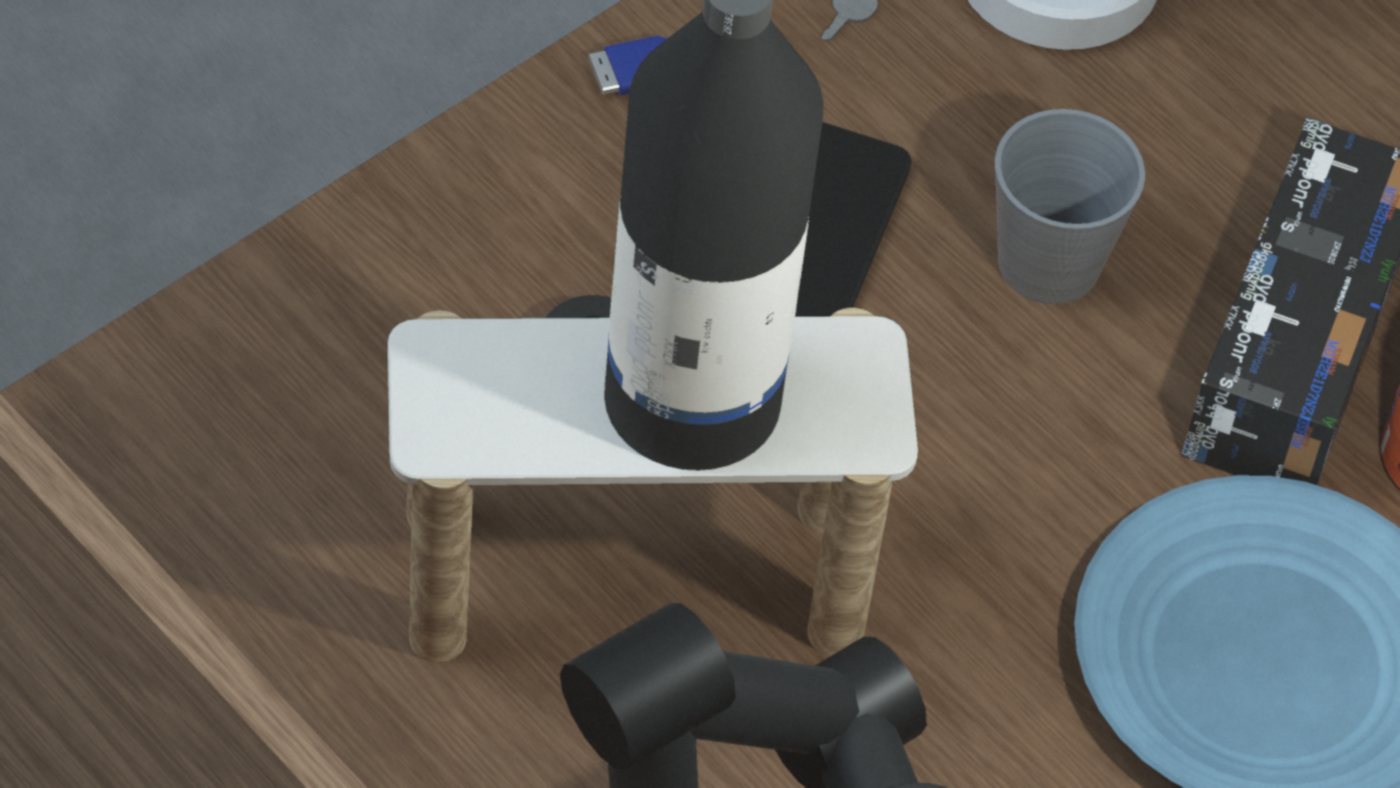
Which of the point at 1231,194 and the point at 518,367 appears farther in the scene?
the point at 1231,194

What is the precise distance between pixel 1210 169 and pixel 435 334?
0.526 meters

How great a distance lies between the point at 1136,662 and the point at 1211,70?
41.1cm

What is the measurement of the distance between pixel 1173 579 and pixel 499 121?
467mm

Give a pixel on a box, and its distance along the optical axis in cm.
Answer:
(1303, 311), 232.3 cm

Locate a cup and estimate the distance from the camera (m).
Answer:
(1062, 201), 2.418 m

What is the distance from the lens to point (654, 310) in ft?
6.665

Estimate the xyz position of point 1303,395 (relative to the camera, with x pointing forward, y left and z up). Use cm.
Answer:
(229.2, -31.7, -0.1)

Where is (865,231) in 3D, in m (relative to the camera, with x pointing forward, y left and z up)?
(2.413, -0.092, 0.090)

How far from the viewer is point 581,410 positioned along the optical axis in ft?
7.030

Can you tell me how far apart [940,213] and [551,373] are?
14.18 inches

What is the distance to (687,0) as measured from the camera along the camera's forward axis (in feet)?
8.236

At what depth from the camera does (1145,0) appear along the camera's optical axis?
8.202ft

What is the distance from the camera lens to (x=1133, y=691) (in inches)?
88.58

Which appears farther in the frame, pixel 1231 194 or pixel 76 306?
pixel 76 306

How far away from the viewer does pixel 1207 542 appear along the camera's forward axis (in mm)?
2308

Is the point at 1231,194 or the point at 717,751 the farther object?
the point at 1231,194

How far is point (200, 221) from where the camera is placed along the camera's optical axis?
344.2cm

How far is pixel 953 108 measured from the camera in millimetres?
2478
